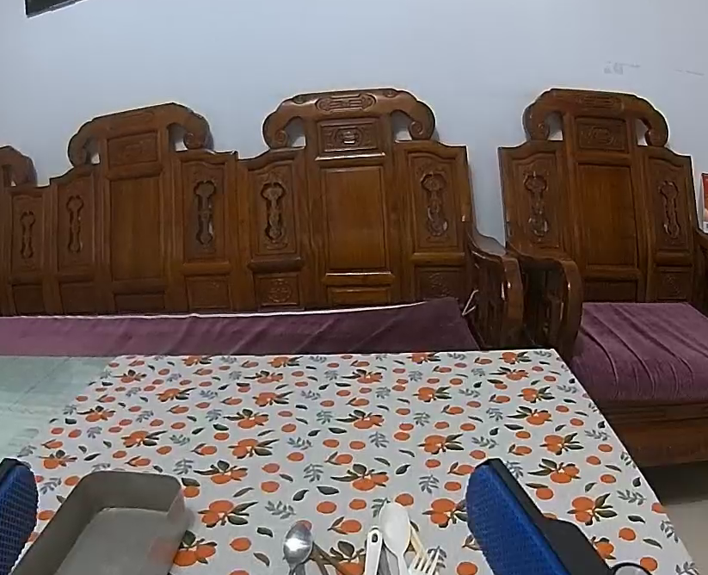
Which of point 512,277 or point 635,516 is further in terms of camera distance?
point 512,277

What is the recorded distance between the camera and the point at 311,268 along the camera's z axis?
1600 mm

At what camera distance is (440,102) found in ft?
5.17

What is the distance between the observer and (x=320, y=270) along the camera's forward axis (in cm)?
159.9

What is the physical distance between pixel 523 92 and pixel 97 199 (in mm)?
1453

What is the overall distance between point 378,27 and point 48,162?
1259mm

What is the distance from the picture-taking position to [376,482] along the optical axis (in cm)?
59.9

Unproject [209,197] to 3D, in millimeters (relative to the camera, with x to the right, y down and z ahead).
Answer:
(-451, -289, 1621)

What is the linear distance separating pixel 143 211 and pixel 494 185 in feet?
3.73

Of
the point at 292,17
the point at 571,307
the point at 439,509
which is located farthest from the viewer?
the point at 292,17

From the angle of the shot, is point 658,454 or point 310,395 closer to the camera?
point 310,395

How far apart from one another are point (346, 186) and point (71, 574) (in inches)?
52.92

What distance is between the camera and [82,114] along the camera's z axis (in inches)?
64.22

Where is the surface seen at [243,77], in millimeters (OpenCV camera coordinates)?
(-330, -680, 1585)

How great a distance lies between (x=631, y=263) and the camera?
60.62 inches

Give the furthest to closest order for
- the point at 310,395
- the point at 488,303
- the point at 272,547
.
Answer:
the point at 488,303
the point at 310,395
the point at 272,547

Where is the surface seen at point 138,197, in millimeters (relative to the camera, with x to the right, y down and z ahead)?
(-704, -307, 1634)

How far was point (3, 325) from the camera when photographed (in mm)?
1547

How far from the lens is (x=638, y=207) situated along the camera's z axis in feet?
5.01

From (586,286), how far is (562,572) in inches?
64.48

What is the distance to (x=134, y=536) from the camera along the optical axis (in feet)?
1.60

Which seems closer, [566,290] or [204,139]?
[566,290]

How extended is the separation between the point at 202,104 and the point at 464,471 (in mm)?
1434
